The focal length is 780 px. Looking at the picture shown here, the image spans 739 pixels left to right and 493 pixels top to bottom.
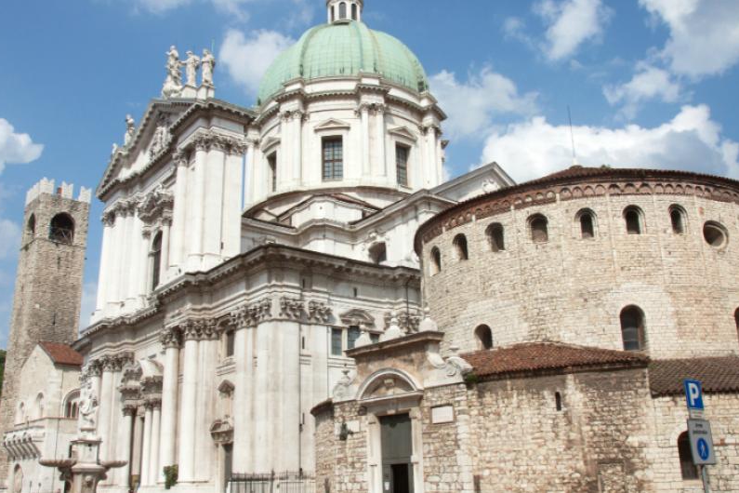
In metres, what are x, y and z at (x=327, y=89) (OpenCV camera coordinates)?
(-2.60, -9.75, 48.37)

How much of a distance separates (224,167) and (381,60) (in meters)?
16.0

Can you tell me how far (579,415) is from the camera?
1938 cm

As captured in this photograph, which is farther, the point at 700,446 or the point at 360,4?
the point at 360,4

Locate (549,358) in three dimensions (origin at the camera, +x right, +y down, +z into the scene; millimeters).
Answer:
(4825, 2996, 20753)

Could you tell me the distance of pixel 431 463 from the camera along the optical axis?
21.1 metres

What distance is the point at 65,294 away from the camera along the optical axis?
230 feet

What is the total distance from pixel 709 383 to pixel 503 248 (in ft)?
27.1

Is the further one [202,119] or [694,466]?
[202,119]

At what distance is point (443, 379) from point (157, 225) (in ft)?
89.1

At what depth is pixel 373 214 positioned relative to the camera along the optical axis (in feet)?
133

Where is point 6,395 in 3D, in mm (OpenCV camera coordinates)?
(-31232, 12818, 67274)

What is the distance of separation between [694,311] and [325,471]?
1253 cm

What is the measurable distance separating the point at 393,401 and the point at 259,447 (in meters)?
11.2

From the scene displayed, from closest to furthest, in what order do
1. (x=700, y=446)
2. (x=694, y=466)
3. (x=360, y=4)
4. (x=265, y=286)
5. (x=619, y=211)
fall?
(x=700, y=446)
(x=694, y=466)
(x=619, y=211)
(x=265, y=286)
(x=360, y=4)

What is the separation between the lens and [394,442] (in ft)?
73.4

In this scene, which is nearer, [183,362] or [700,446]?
[700,446]

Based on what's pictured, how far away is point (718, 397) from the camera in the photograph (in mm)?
19255

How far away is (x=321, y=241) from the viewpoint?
133 ft

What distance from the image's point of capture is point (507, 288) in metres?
25.2

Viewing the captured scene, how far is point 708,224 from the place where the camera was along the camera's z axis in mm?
24597

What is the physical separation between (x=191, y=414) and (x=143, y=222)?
14.9 metres

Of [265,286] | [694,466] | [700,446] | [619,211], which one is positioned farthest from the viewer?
[265,286]
